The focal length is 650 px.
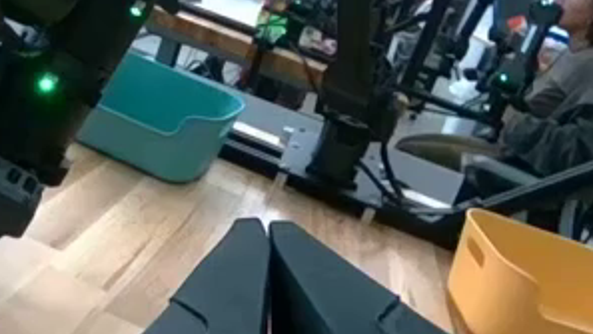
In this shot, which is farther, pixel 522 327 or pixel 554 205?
pixel 554 205

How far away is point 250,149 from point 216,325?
726mm

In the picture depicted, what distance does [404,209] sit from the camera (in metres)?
0.775

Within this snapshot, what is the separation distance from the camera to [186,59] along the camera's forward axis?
1.885 metres

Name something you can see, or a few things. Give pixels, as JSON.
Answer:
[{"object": "person", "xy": [580, 77]}]

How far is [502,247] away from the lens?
667 millimetres

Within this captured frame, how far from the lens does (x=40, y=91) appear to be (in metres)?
0.329

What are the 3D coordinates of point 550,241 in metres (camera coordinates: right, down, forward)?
(0.246, 0.072, 0.675)

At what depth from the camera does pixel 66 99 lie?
1.108ft

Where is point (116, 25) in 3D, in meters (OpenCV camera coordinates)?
(-0.098, -0.077, 0.338)

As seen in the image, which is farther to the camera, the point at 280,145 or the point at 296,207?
the point at 280,145

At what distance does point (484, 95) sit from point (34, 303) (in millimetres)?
1844

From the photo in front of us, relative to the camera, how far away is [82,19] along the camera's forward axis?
1.076ft

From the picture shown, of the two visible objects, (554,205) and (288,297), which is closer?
(288,297)

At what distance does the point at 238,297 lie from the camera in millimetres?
75

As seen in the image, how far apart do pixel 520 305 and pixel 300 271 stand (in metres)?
0.503

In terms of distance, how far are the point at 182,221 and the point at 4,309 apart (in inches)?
8.64

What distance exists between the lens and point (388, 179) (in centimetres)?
81.3
